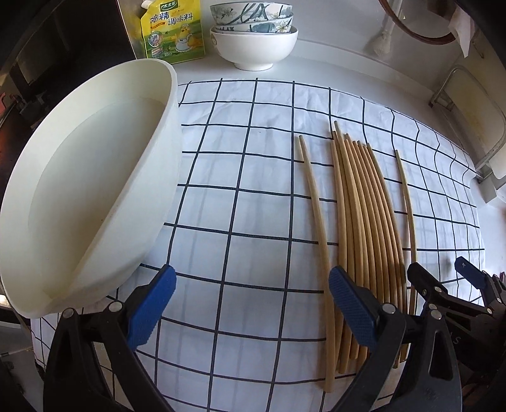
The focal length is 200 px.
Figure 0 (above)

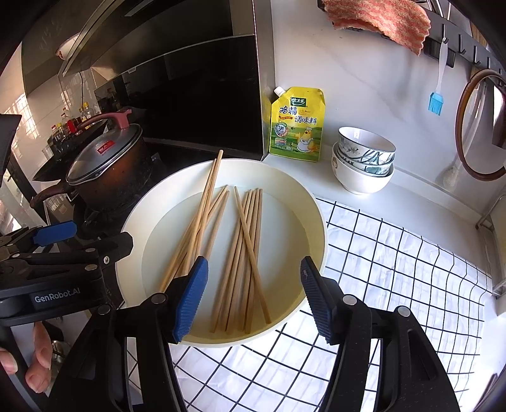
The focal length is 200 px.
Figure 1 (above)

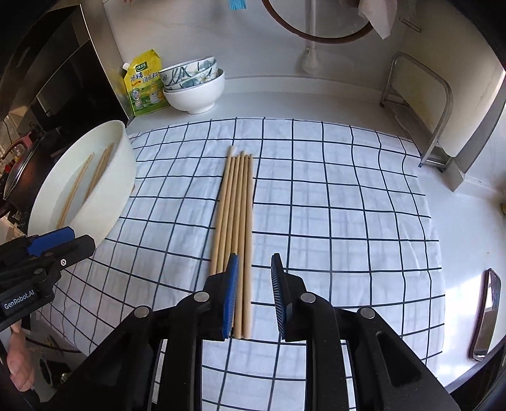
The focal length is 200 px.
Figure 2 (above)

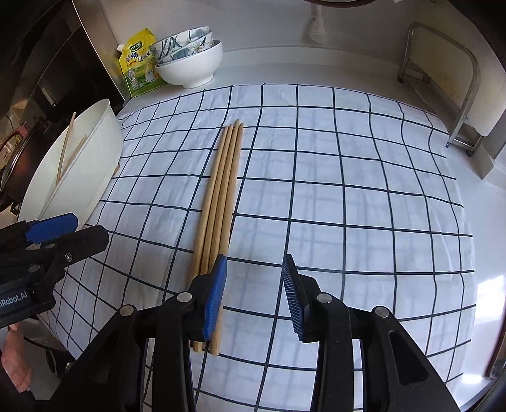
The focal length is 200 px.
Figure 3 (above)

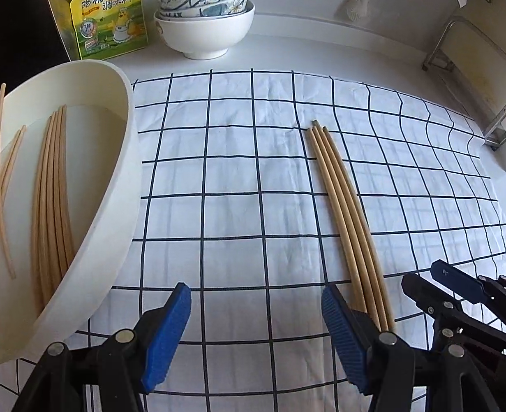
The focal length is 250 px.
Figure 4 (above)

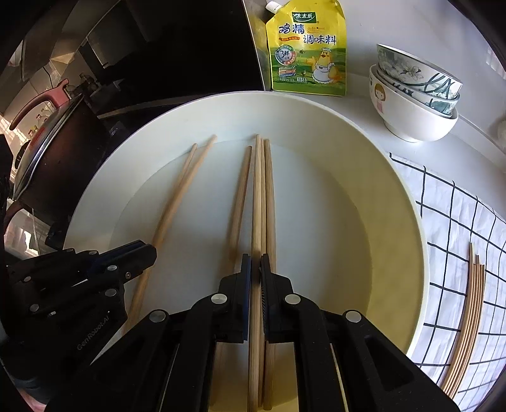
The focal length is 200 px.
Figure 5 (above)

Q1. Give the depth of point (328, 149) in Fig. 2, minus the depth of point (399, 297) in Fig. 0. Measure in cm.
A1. 14.6 centimeters

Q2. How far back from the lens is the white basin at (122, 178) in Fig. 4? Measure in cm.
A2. 12.4 centimeters

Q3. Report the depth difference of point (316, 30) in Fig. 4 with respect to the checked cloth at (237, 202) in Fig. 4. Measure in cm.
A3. 14.9 centimeters

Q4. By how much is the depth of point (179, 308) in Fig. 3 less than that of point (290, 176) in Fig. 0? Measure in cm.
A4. 10.1 centimeters

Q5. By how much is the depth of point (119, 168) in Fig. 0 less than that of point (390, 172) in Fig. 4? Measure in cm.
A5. 8.9 centimeters

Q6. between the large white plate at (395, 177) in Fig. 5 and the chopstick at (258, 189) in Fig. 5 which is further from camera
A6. the chopstick

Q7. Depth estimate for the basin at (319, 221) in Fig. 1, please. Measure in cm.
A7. 24.2 centimeters

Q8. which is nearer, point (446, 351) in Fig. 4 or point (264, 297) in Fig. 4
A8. point (446, 351) in Fig. 4

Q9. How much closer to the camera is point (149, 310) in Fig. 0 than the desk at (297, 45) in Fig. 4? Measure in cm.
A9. 28.0 centimeters

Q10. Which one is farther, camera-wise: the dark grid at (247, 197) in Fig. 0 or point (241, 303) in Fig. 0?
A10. the dark grid at (247, 197) in Fig. 0

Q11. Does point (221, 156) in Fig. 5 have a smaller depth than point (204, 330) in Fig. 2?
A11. no

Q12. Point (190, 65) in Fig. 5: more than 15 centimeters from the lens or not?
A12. yes

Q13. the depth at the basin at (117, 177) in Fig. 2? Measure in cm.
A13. 21.6 centimeters

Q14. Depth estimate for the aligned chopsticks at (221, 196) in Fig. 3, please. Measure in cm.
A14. 17.4 centimeters

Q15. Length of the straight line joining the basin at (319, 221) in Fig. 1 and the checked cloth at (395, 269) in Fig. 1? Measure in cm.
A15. 17.4 centimeters

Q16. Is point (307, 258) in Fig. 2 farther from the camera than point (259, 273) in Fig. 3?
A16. yes

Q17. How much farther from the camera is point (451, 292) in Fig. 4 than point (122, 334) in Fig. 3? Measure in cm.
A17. 11.8 centimeters

